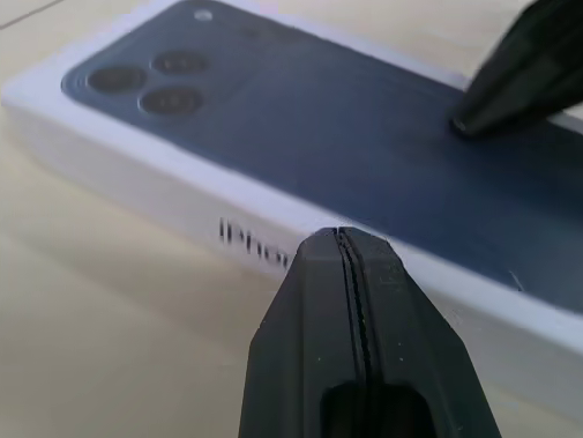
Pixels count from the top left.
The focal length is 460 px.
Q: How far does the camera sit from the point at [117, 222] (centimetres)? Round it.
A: Somewhere near 13 centimetres.
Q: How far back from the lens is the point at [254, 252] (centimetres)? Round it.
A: Roughly 11 centimetres.
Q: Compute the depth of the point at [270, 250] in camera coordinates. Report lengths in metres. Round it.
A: 0.11 metres from the camera.
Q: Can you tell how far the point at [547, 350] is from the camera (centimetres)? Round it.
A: Estimated at 10 centimetres.
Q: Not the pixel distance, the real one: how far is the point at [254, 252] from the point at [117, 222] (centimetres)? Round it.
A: Roughly 4 centimetres in a straight line.
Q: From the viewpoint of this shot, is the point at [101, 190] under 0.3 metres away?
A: yes
